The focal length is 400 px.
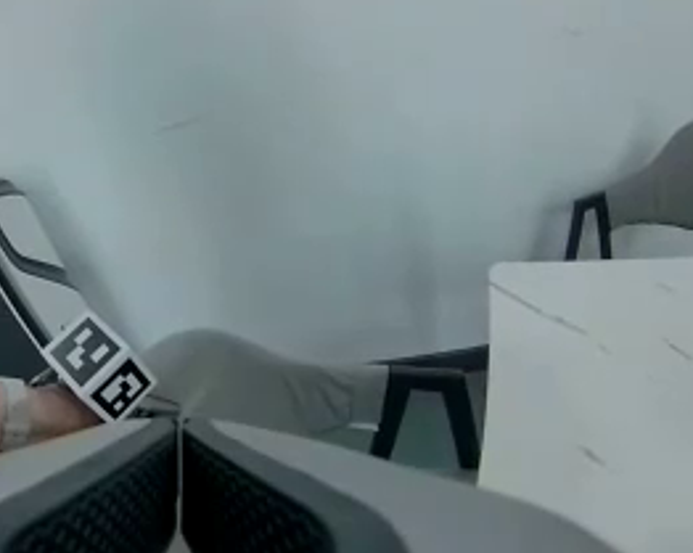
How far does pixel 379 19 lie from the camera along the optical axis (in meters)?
0.953

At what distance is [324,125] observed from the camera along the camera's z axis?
1062 millimetres

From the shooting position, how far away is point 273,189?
112.7 cm

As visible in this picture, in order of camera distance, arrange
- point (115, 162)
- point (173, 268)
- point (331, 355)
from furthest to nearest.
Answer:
point (331, 355)
point (173, 268)
point (115, 162)

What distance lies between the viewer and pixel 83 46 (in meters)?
0.865

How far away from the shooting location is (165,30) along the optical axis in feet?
2.914

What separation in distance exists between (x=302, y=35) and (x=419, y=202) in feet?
1.833

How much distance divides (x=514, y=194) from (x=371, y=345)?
63.9 centimetres

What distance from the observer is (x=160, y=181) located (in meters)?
1.080

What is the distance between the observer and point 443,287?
4.317 feet

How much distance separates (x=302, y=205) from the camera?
3.796ft

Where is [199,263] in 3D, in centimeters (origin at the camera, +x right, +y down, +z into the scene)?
(-45.6, -3.7, 121.2)

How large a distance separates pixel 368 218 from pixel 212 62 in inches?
24.59

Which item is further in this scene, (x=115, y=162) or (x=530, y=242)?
(x=530, y=242)

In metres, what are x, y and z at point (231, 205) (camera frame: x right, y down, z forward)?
(-0.329, -0.210, 1.136)

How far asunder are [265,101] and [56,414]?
95.0 cm

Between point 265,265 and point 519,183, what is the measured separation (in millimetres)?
784

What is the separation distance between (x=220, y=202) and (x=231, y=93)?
32.1 centimetres

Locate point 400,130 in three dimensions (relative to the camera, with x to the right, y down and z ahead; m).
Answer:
(0.160, -0.385, 1.089)

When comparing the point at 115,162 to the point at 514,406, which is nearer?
the point at 514,406

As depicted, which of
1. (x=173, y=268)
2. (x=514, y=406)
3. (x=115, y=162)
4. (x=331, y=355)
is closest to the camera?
(x=514, y=406)

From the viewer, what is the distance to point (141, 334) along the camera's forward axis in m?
1.327

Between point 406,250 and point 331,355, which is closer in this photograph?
point 406,250
